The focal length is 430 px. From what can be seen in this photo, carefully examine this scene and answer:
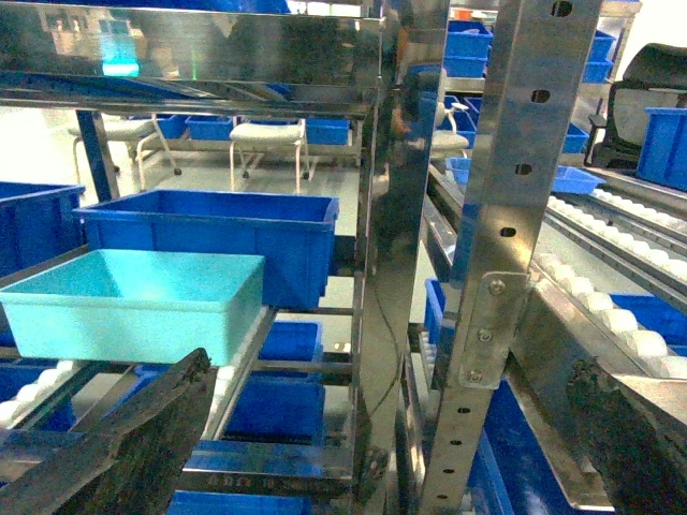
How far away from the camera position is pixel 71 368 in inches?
24.17

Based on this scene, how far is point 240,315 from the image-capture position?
66.7 cm

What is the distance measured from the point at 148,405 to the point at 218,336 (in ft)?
1.78

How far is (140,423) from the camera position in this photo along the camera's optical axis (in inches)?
2.88

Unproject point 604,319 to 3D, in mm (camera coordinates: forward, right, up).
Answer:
(371, 216, -45)

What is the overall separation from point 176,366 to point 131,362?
60.0 cm

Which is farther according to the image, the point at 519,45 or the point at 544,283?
the point at 544,283

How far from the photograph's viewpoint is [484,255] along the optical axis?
0.34m

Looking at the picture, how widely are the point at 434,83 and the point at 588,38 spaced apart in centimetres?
9.3

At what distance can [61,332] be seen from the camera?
1.952ft

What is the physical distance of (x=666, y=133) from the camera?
0.97 metres

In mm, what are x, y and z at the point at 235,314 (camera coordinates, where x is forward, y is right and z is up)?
(635, -171, -71)

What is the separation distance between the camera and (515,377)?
0.38m

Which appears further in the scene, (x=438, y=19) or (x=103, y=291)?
(x=103, y=291)

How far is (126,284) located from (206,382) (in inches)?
32.43

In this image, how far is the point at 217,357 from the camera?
60.8cm

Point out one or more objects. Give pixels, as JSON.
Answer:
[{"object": "turquoise bin", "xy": [130, 305]}]
